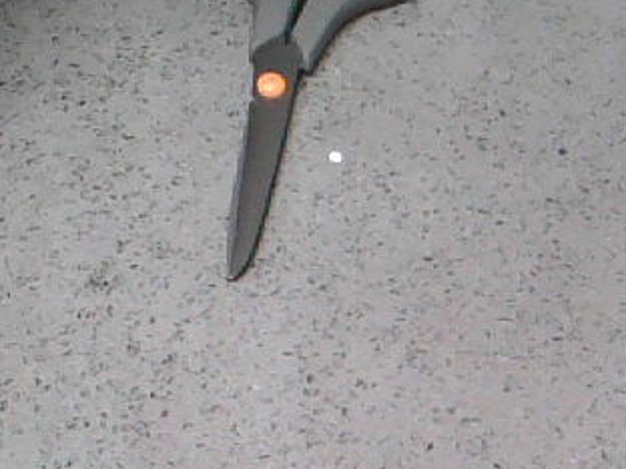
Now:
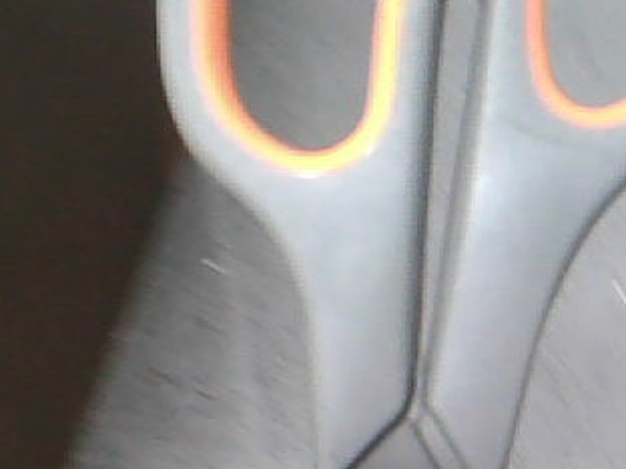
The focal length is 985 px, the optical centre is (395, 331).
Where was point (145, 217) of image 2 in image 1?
out of view
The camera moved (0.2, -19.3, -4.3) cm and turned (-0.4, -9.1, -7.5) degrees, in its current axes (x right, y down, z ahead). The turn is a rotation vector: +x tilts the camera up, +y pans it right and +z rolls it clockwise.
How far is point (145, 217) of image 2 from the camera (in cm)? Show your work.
Match in image 1: out of view, so can't triangulate
Depth by eye ~ 41.4 cm
